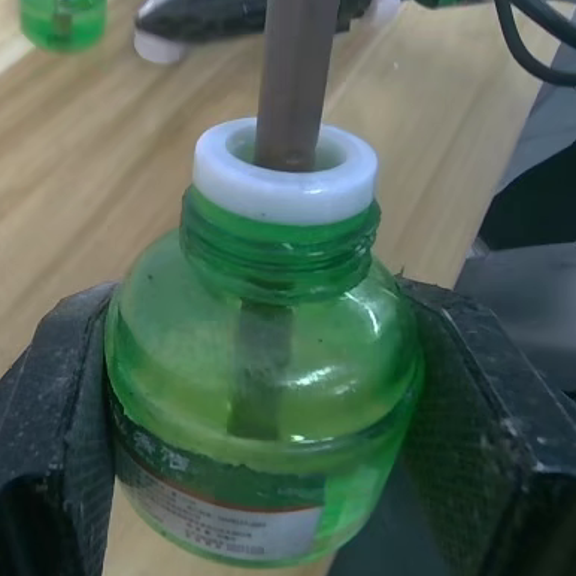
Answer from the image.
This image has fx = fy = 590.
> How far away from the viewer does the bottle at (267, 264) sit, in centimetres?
6.7 centimetres
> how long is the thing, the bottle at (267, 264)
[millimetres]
57 millimetres
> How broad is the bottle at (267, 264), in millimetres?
40 millimetres
